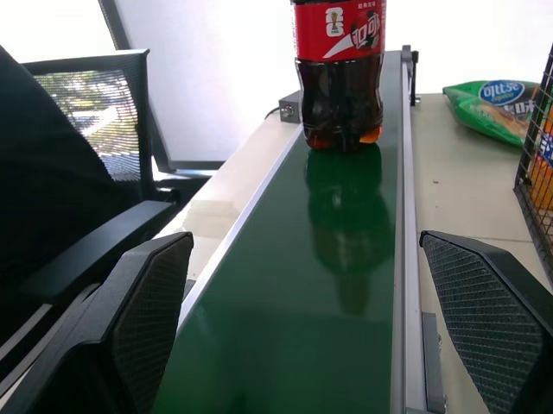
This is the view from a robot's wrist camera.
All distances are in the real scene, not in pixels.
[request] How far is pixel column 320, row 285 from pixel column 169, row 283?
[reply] 8 centimeters
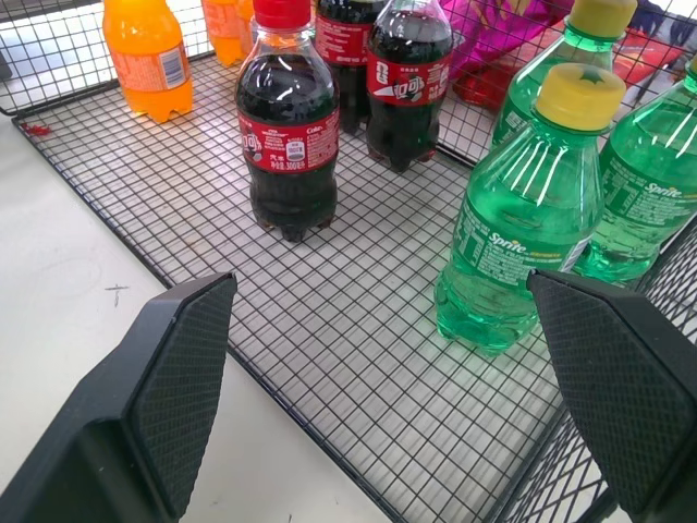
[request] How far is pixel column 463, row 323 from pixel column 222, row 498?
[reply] 15 centimeters
